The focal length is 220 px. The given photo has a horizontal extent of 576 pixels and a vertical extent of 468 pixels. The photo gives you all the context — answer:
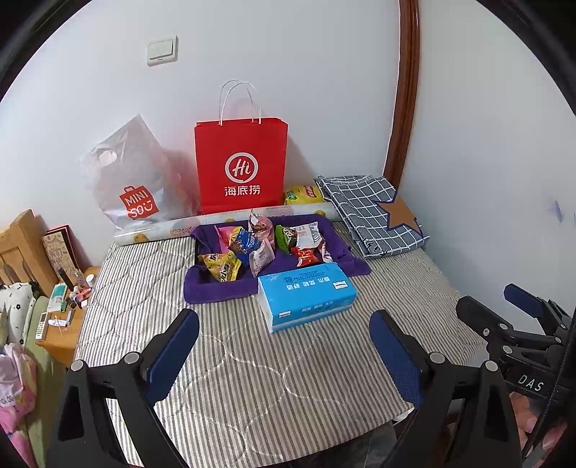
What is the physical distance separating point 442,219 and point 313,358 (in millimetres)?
613

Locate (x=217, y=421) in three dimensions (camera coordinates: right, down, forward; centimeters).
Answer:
(-9.2, 23.7, 22.9)

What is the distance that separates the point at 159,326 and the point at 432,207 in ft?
2.76

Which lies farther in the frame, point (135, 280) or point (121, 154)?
point (135, 280)

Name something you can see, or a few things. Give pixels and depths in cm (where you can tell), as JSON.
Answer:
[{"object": "yellow packet", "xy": [304, 194], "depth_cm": 67.8}, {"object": "folded checked cloth", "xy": [374, 212], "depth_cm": 62.3}, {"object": "cluttered wooden stand", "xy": [61, 317]}, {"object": "red paper bag", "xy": [241, 166], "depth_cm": 52.7}, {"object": "purple cloth-lined tray", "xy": [216, 288], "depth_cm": 38.3}, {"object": "white plastic bag", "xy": [137, 180], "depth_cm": 42.1}]

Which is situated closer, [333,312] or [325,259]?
[333,312]

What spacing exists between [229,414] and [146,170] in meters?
0.51

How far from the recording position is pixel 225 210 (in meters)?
0.59

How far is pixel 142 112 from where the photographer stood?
0.44 meters

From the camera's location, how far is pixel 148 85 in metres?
0.40

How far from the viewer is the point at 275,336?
1.149 feet

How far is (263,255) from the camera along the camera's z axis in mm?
456

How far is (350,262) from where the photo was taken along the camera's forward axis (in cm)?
45.4

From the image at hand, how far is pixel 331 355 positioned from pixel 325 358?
0.01 meters

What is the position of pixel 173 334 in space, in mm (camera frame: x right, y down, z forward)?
(-50, 38, 86)

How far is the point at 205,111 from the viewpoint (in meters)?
0.50

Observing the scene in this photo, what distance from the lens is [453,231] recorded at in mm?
553

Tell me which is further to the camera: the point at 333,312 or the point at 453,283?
the point at 453,283
